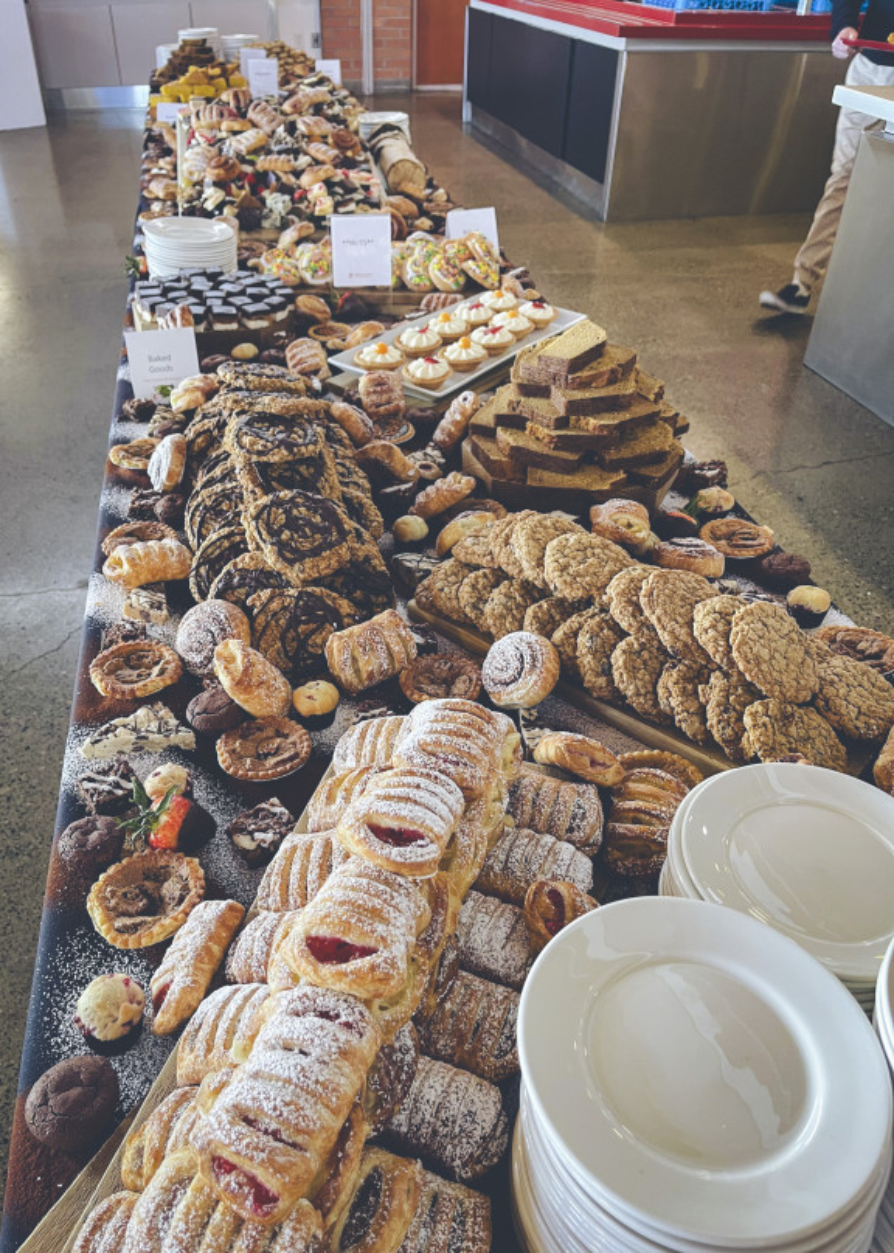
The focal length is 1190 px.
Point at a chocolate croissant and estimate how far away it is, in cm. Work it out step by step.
Position in the image: (452, 1121)
Opposite edges: (410, 1090), (500, 1157)
Size in the image = √((500 − 410)² + (1157 − 1090)²) = 112 px
Physical size ≈ 5.9 cm
Depth = focal length × physical size / size in the image = 1190 × 5.9 / 112 = 62.7 cm
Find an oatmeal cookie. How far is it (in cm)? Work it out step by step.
Position in the image: (790, 735)
Opposite edges: (742, 718), (845, 752)
Size in the image = √((845 − 742)² + (752 − 718)²) = 108 px
Physical size ≈ 7.7 cm
Depth = focal length × physical size / size in the image = 1190 × 7.7 / 108 = 84.8 cm
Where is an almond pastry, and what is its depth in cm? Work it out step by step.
Position in the image: (191, 963)
Opposite edges: (155, 1033), (225, 901)
Size in the image = √((225 − 155)² + (1033 − 901)²) = 149 px
Physical size ≈ 9.0 cm
Depth = focal length × physical size / size in the image = 1190 × 9.0 / 149 = 71.9 cm
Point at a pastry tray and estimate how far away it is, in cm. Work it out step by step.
Position in the image: (457, 374)
Opposite edges: (332, 371), (584, 315)
Size in the image = √((584 − 332)² + (371 − 315)²) = 258 px
Physical size ≈ 32.6 cm
Depth = focal length × physical size / size in the image = 1190 × 32.6 / 258 = 150.4 cm
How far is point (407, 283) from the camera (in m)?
1.845
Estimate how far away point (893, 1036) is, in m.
0.512
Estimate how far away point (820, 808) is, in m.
0.685
